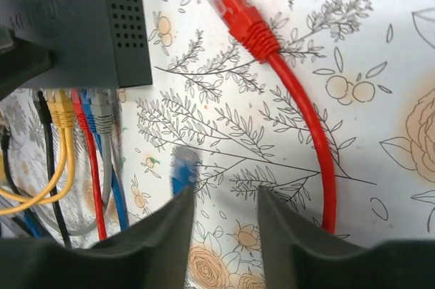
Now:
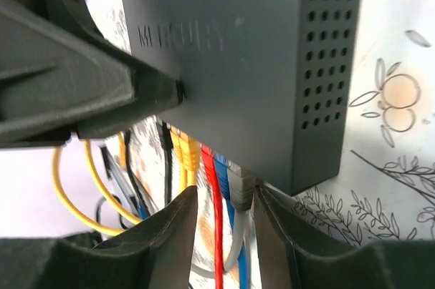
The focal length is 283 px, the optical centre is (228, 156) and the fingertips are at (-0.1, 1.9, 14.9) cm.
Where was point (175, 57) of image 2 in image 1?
[44, 33]
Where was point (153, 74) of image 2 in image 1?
[28, 44]
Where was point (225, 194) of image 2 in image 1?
[92, 128]
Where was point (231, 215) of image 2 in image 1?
[99, 144]
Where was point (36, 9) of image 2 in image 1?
out of view
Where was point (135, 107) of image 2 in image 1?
[15, 71]
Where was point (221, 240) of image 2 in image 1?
[96, 175]
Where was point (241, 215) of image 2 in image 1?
[106, 138]
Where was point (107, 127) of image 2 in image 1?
out of view
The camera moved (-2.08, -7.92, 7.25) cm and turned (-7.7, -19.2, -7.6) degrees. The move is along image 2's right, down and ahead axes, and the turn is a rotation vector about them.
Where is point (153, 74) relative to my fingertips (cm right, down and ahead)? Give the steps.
Same point in image 1: (28, 44)
Lens distortion: small
With the camera's turn undone = (28, 44) rotated by (7.7, 19.2, 7.6) degrees = (155, 0)
Disparity in y = 0 - 74 = -74 px
Pixels from centre = 0 - 156 = -156 px
Depth = (focal length × move down - pixels from centre × move ahead) / disparity = (283 × (-7.92) - (-156) × 7.25) / (-74) = (-2241.36 - (-1131)) / (-74) = -1110.36 / (-74) = 15.0 cm
Right of the camera = (x - centre x) × depth / focal length = (153 - 228) × 15.0 / 283 = -4.0 cm
Down from the camera = (y - centre y) × depth / focal length = (74 - 156) × 15.0 / 283 = -4.3 cm
From the fingertips = (right, down, depth) - fingertips = (-4.0, -4.3, 15.0) - (-0.1, 1.9, 14.9) = (-3.9, -6.2, 0.1) cm
Between the fingers? no
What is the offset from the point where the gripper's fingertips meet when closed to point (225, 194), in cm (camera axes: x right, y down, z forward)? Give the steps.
Same point in image 1: (92, 128)
Lens distortion: small
With the camera's turn undone = (92, 128) rotated by (7.7, 19.2, 7.6) degrees = (201, 82)
Disparity in y = 82 - 194 = -112 px
Pixels from centre = 82 - 156 = -74 px
Depth = (focal length × move down - pixels from centre × move ahead) / disparity = (283 × (-7.92) - (-74) × 7.25) / (-112) = (-2241.36 - (-536.5)) / (-112) = -1704.86 / (-112) = 15.2 cm
Right of the camera = (x - centre x) × depth / focal length = (225 - 228) × 15.2 / 283 = -0.2 cm
Down from the camera = (y - centre y) × depth / focal length = (194 - 156) × 15.2 / 283 = 2.0 cm
From the fingertips = (right, down, depth) - fingertips = (-0.2, 2.0, 15.2) - (-0.1, 1.9, 14.9) = (-0.1, 0.1, 0.3) cm
Between the fingers? yes
